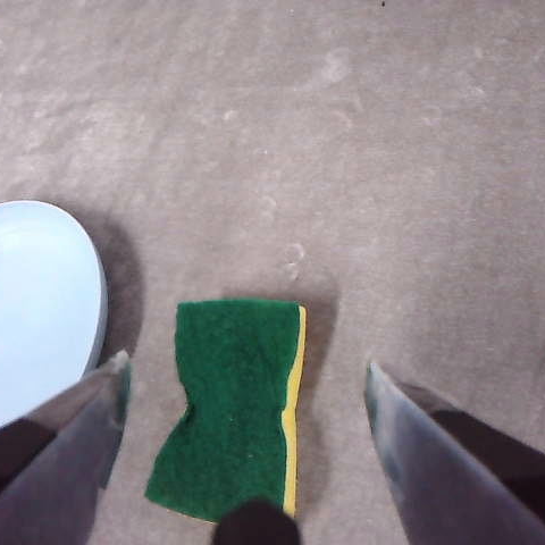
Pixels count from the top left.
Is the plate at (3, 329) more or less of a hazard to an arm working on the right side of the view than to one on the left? Less.
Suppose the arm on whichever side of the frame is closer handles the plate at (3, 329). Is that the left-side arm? Yes.
